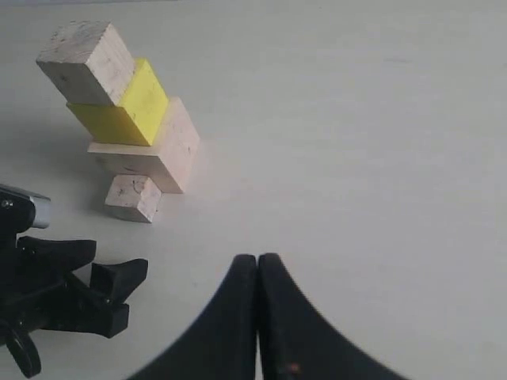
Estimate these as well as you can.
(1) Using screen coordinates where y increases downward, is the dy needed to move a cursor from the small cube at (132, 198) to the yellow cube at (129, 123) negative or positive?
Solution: negative
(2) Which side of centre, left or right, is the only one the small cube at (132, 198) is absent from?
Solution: right
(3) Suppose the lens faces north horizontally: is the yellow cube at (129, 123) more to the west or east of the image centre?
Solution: west
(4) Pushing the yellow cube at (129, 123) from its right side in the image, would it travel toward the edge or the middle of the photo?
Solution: the edge
